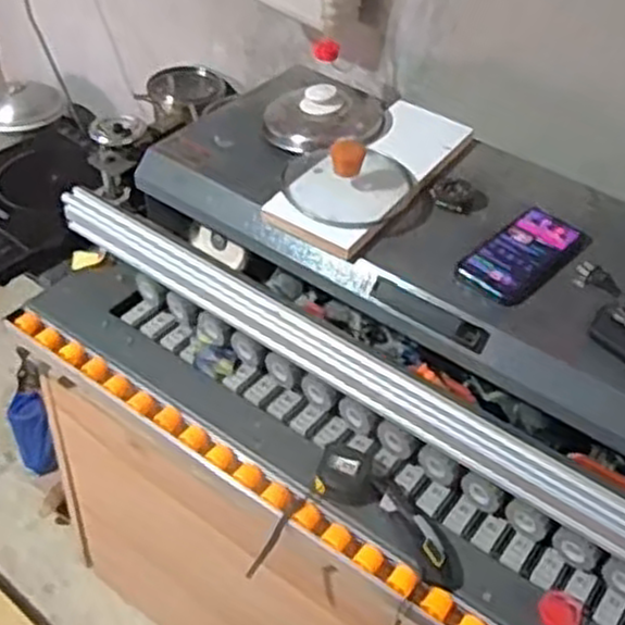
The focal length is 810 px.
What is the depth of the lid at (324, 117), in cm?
111.5
